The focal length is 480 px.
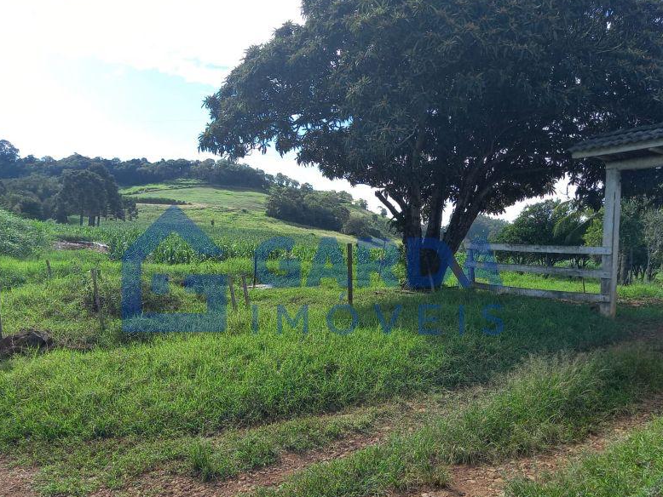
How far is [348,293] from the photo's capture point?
9.06 m

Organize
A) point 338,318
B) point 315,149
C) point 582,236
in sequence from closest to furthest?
point 338,318
point 315,149
point 582,236

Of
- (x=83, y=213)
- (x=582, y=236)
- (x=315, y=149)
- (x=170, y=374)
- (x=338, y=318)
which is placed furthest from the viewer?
(x=83, y=213)

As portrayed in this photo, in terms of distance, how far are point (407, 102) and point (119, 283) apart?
21.4 ft

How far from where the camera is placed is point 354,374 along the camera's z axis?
17.8 feet

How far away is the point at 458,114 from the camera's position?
9.53 m

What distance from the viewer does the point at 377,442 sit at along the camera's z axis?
4.21 m

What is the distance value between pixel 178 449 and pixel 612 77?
32.4 ft

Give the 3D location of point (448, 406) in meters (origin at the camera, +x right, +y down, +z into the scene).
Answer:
(1.20, 1.64, 4.91)

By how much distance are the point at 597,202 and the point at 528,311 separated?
560 cm

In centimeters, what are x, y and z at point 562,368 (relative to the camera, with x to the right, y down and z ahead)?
(250, 131, 524)

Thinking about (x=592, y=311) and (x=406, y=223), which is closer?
(x=592, y=311)

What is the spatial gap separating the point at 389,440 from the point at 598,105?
863cm

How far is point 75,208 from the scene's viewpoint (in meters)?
37.2

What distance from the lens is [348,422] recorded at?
450 centimetres

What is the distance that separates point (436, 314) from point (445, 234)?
451cm

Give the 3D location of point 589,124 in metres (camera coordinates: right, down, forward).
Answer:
(5.48, -2.62, 10.54)

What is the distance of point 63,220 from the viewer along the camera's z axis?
1455 inches

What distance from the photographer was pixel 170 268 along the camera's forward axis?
14.2m

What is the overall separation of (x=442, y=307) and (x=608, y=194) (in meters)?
3.49

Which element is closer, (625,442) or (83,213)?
(625,442)

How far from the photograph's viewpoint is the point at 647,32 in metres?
9.78

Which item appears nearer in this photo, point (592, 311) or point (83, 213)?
point (592, 311)
